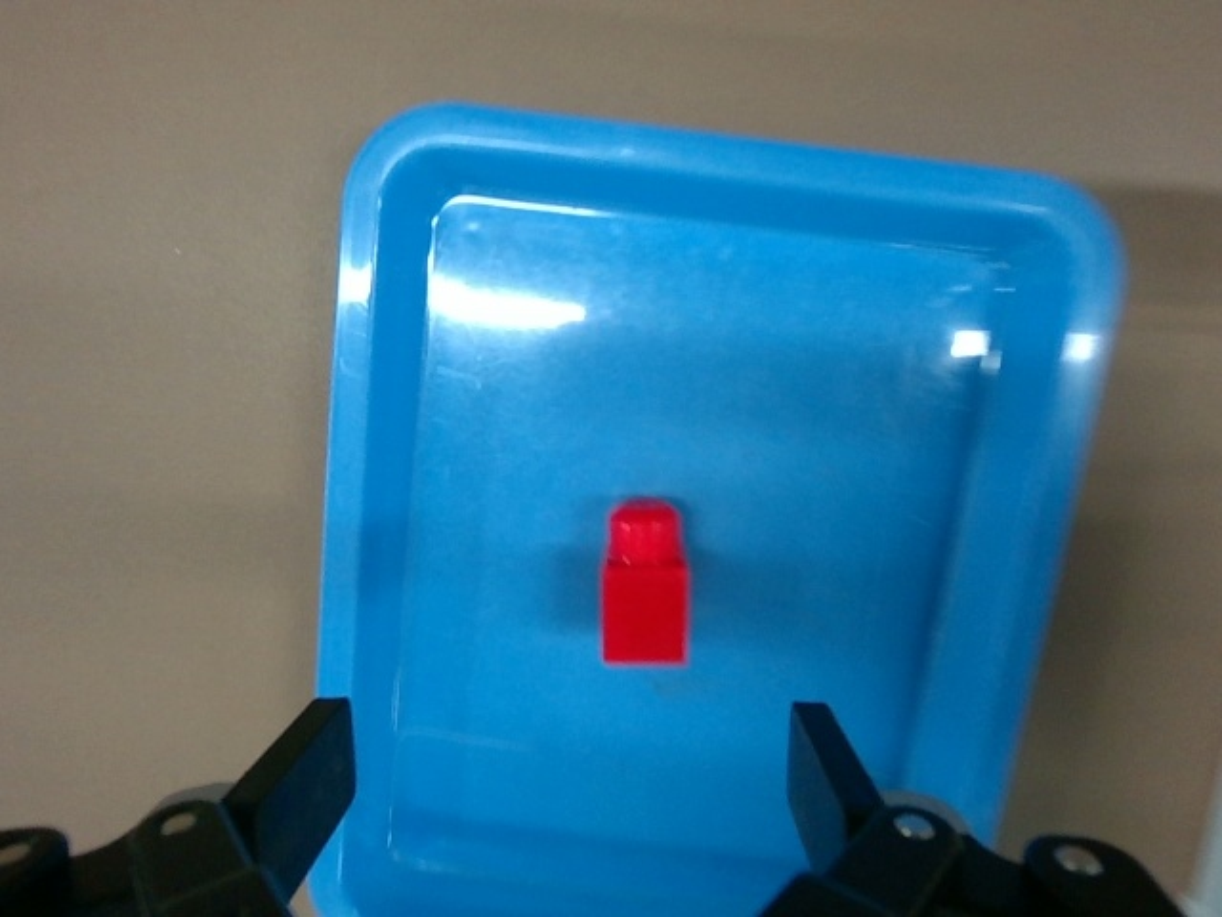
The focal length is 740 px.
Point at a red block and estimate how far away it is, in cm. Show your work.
Pixel: (646, 591)
Edge pixels: (645, 499), (645, 663)
Apparent size = 663 - 499 = 164 px
Actual size ~ 6.1 cm
Depth = focal length * actual size / apparent size = 740 * 6.1 / 164 = 27.5 cm
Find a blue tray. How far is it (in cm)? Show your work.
Pixel: (833, 352)
Edge pixels: (327, 507), (1060, 551)
Apparent size = sqrt((1060 - 327)**2 + (551 - 507)**2) = 734 px
Actual size ~ 26.1 cm
Depth = focal length * actual size / apparent size = 740 * 26.1 / 734 = 26.3 cm
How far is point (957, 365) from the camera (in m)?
0.28
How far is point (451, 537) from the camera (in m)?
0.29
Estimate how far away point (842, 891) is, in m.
0.09
